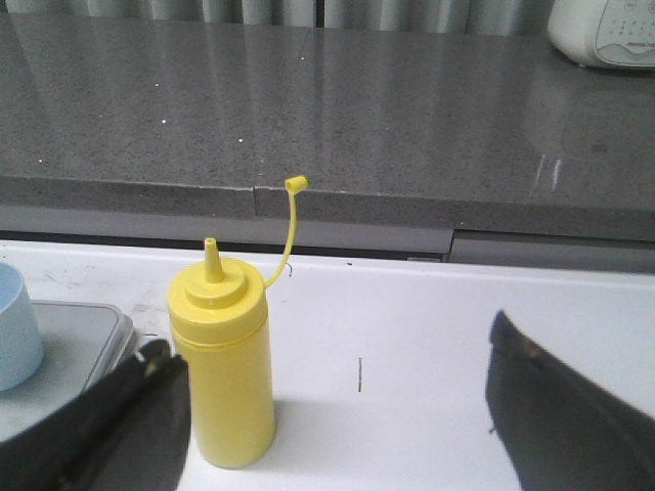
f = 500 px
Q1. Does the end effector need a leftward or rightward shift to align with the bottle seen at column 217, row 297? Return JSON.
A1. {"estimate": "left"}

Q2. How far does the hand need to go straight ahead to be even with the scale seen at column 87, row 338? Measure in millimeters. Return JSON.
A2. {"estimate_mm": 281}

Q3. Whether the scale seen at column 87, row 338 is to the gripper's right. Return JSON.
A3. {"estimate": false}

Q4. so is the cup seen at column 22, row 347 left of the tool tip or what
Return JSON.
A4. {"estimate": true}

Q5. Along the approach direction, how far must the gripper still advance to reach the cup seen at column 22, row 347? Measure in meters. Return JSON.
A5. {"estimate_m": 0.227}

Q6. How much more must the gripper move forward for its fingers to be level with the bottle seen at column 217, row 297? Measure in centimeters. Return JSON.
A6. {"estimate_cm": 16.7}

